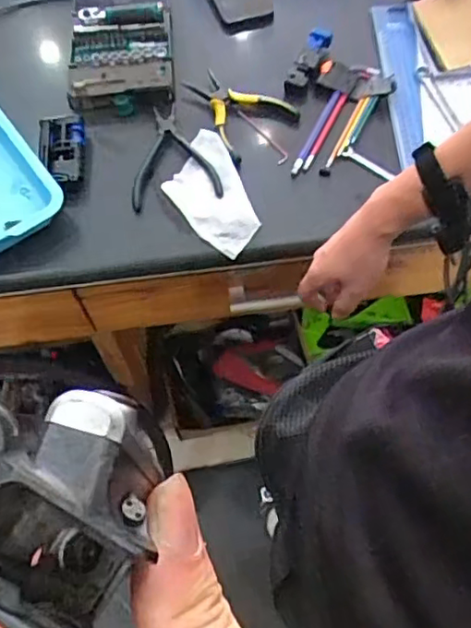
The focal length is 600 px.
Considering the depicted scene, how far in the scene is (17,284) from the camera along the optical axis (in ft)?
2.283

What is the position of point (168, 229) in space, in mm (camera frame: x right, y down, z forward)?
(-80, -101, 711)

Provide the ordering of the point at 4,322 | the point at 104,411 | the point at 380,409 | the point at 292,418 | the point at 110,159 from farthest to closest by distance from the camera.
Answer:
the point at 4,322, the point at 110,159, the point at 292,418, the point at 380,409, the point at 104,411

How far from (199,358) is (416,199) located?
837mm

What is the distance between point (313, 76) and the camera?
0.814 metres

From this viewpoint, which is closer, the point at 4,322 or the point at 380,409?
the point at 380,409

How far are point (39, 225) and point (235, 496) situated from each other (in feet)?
2.670

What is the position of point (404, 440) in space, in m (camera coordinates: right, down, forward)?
(0.087, 0.065, 0.318)

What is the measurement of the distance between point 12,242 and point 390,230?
0.412 meters

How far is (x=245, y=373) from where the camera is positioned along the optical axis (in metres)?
1.232

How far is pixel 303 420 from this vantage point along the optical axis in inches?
18.63

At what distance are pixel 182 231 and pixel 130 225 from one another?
65 mm

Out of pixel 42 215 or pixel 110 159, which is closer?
pixel 42 215

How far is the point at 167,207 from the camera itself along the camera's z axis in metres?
0.709

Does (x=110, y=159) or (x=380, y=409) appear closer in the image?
(x=380, y=409)

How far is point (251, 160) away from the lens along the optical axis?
2.464 feet

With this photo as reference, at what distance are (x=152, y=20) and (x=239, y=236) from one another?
0.369m

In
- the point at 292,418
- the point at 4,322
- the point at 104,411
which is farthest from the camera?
the point at 4,322

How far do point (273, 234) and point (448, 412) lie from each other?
44.0 cm

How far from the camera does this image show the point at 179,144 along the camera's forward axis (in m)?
0.758

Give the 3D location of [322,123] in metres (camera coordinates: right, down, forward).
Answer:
(0.113, -0.250, 0.782)

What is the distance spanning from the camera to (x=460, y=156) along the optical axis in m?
0.543

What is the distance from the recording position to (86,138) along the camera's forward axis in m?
0.756
